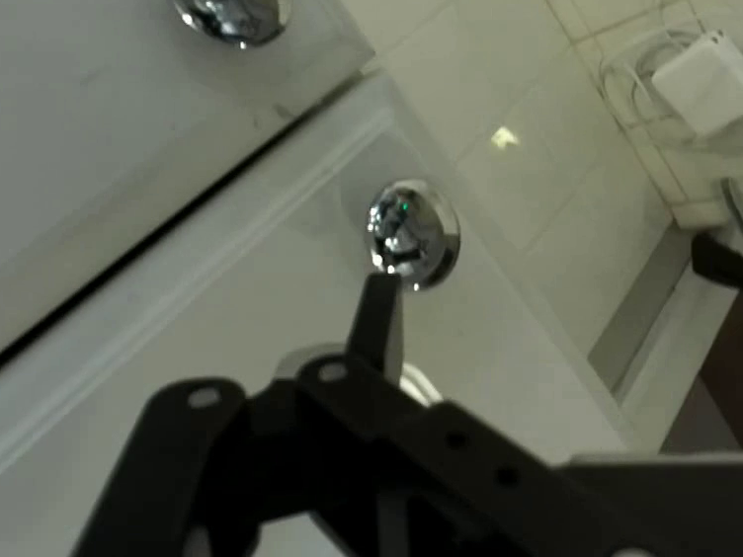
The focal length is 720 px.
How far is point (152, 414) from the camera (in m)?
0.104
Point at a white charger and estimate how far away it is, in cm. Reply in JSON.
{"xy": [711, 89], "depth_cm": 66.2}
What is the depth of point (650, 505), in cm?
8.7
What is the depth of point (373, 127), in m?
0.212
